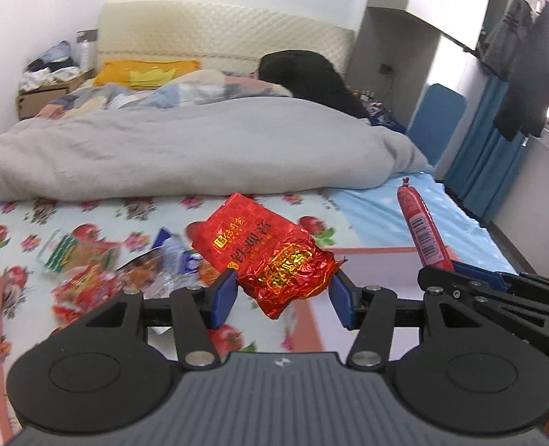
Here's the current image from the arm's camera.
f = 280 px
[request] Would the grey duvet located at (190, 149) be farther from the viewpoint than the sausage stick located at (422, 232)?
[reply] yep
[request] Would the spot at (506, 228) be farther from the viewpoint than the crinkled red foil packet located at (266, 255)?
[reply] yep
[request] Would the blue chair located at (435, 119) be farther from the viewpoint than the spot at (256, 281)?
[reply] yep
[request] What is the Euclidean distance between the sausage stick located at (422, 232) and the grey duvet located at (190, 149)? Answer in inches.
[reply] 23.9in
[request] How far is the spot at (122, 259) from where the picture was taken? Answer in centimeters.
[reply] 47.4cm
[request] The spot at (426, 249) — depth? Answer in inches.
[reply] 6.9in
